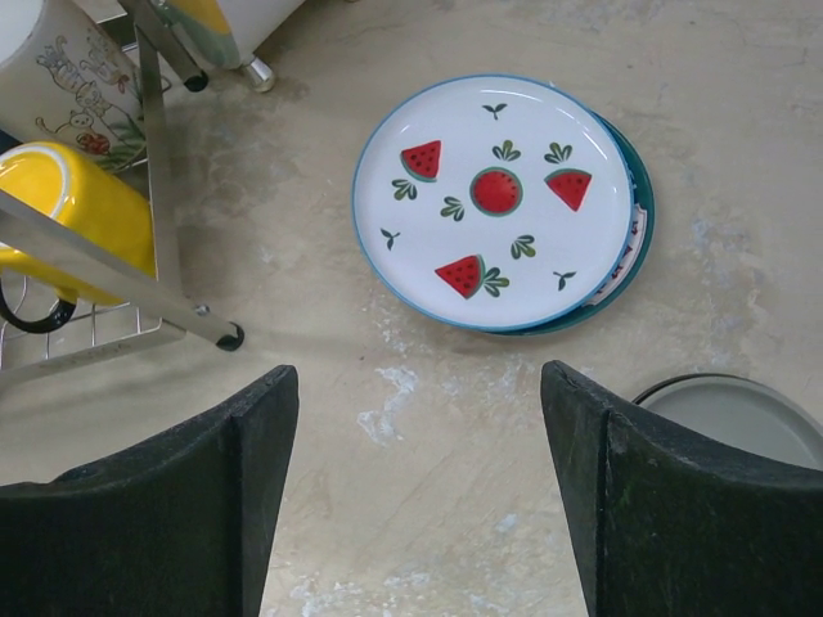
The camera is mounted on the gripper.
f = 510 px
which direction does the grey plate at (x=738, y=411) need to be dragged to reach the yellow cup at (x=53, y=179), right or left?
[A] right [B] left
B

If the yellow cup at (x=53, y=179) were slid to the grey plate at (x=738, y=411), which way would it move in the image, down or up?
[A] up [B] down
B

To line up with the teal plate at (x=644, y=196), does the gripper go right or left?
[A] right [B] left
A

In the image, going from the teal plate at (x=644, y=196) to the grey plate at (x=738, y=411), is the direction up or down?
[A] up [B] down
B

